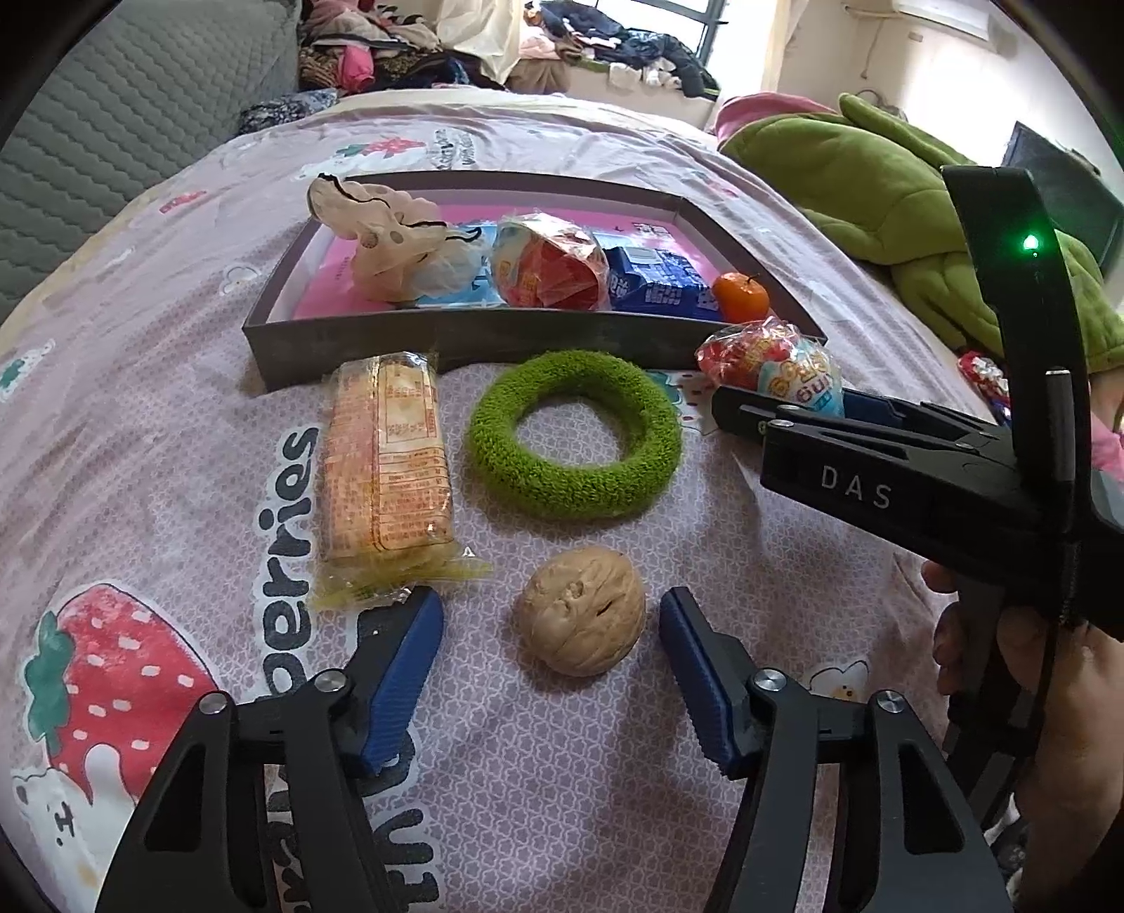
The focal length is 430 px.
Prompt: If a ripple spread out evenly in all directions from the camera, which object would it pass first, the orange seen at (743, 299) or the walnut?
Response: the walnut

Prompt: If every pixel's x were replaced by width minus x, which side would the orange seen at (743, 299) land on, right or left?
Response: left

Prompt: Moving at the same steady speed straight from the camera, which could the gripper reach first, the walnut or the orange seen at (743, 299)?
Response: the walnut

